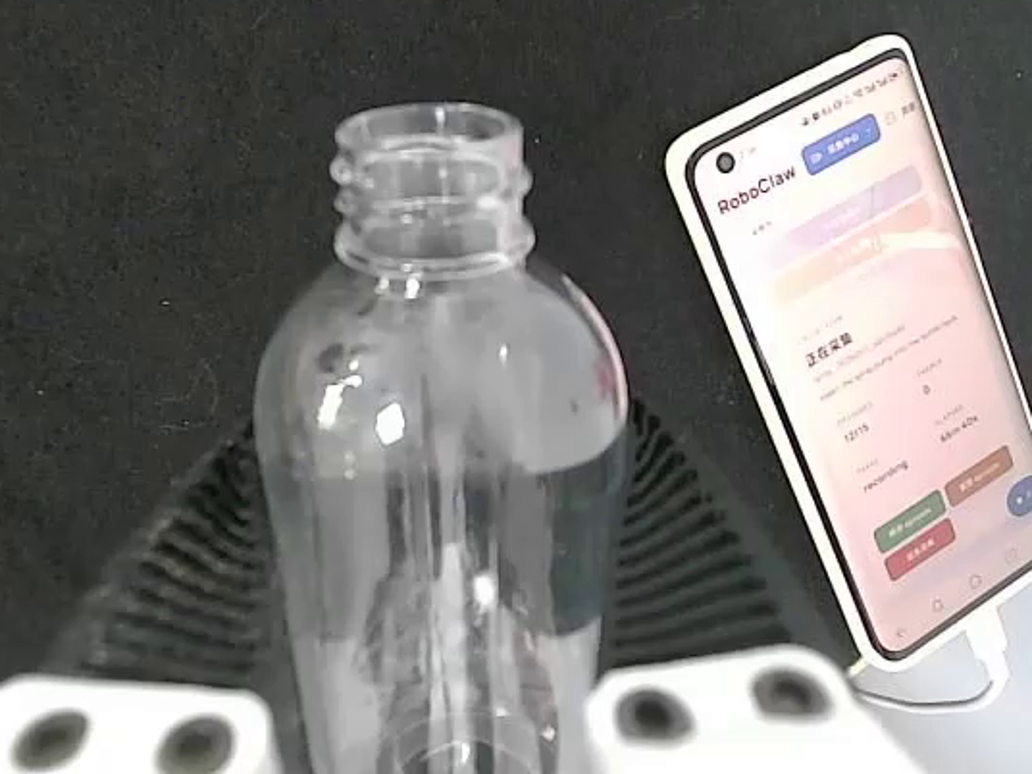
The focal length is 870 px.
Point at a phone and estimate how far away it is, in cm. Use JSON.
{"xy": [817, 201], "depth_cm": 21.9}
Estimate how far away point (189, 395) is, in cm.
19.1
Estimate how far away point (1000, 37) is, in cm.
23.3
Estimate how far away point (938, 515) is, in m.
0.24
